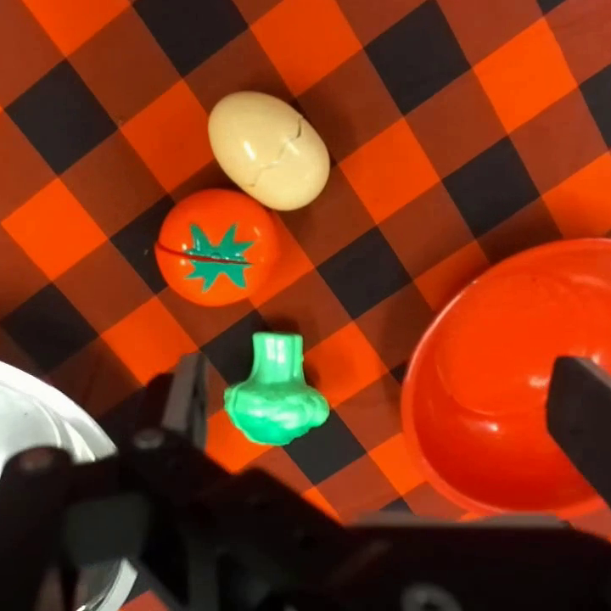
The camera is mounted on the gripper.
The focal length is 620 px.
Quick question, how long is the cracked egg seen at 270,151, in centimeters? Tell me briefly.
around 6.4 centimeters
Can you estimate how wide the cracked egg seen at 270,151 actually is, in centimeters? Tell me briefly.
About 4.3 centimeters across.
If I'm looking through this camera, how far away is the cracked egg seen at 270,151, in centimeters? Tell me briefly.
Looks like 28.3 centimeters.
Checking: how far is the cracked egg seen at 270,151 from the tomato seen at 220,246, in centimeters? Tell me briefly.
About 4.9 centimeters apart.
